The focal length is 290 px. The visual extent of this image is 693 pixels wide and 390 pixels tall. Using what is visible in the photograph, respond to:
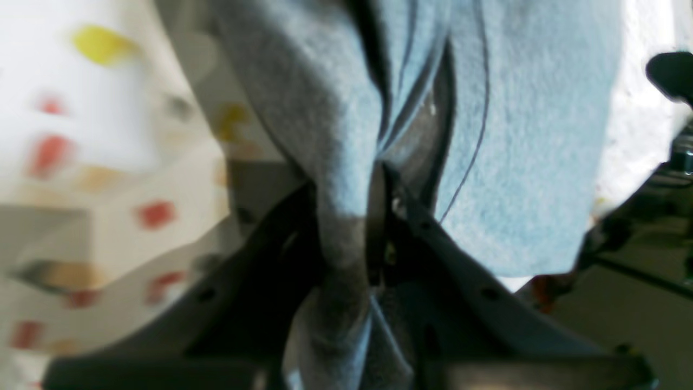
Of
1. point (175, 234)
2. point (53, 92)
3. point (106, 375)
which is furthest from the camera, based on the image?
point (175, 234)

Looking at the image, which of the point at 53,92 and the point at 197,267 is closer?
the point at 53,92

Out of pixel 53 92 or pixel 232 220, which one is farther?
pixel 232 220

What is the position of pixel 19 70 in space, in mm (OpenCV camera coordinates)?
(-75, -29, 64)

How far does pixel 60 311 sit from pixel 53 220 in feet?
0.083

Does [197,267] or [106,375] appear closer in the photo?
[106,375]

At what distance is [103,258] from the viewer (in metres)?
0.080

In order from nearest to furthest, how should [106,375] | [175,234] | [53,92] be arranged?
1. [106,375]
2. [53,92]
3. [175,234]

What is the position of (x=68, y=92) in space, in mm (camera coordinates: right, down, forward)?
(-68, -25, 70)

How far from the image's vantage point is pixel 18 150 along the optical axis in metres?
0.067

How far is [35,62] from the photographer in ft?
0.215

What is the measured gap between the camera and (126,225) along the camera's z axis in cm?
8.2

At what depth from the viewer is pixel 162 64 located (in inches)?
3.13

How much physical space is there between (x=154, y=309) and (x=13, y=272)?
3.4cm

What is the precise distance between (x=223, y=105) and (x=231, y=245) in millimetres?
46

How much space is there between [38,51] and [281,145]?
0.061 meters

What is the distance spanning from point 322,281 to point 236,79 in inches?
2.72

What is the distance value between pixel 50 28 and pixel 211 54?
3.5cm

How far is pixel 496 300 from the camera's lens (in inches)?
2.39

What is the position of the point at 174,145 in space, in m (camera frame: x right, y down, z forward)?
(-0.051, -0.015, 0.085)

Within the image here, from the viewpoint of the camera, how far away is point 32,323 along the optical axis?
0.244 ft

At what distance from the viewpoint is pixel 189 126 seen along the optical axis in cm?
8.6

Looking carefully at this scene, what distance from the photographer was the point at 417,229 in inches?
3.27
